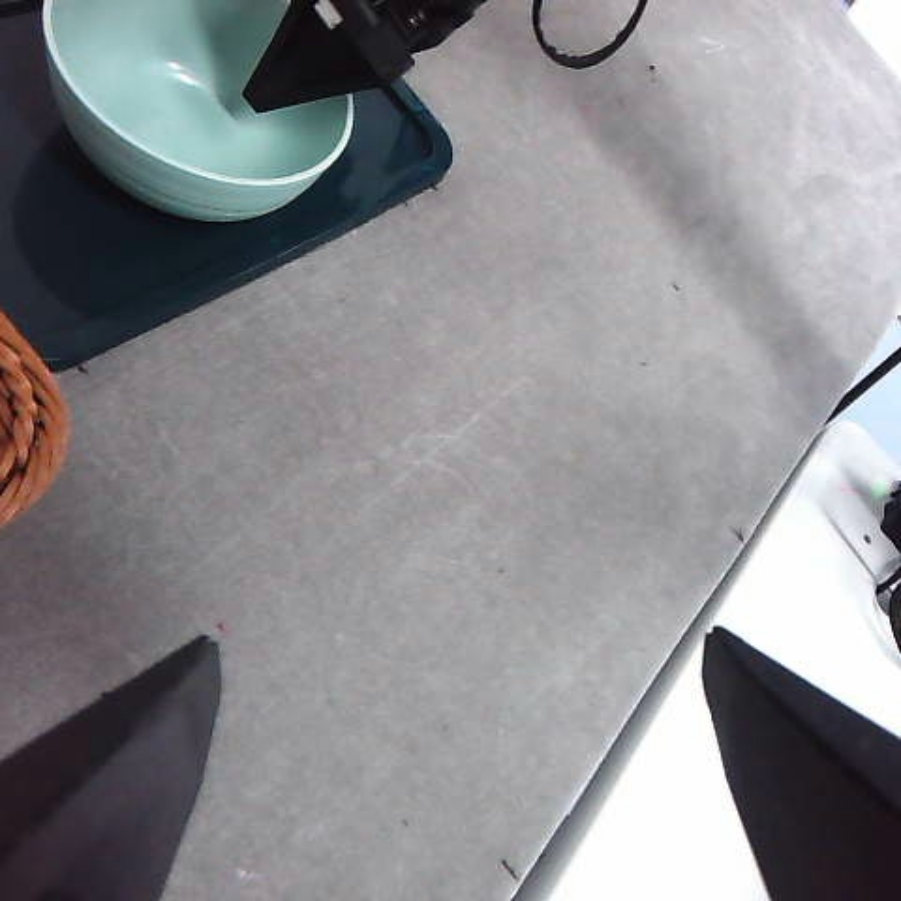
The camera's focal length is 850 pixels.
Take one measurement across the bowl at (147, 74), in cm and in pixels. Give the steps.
Physical span ≈ 11.7 cm
Opposite edges: (61, 110), (351, 110)
Apparent span = 351 - 61 = 290 px
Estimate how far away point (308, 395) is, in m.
0.365
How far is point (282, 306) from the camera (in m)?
0.378
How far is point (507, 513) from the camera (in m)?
0.389
